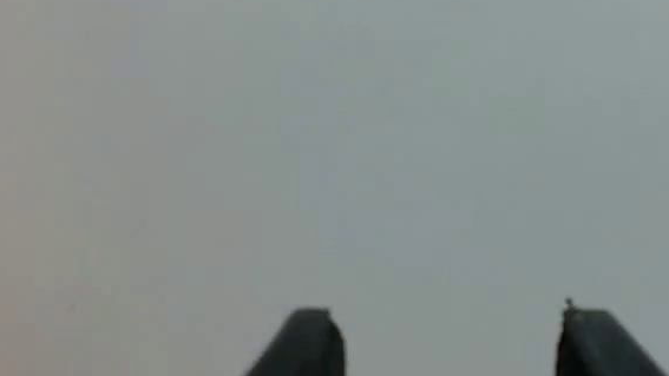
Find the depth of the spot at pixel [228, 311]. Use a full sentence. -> The camera is separated from the spot at pixel [228, 311] by 584 mm.
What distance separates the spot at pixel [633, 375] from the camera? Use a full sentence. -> The distance from the camera to the spot at pixel [633, 375] comes out to 98 mm.
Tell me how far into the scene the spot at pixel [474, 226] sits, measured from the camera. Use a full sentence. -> The spot at pixel [474, 226] sits 591 mm from the camera.
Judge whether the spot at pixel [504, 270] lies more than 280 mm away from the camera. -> yes
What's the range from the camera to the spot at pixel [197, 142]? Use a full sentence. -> The distance between the lens and the spot at pixel [197, 142] is 559 mm.
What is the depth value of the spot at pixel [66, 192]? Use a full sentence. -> The distance between the lens and the spot at pixel [66, 192] is 557 mm.
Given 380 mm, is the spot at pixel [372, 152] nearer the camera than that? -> no
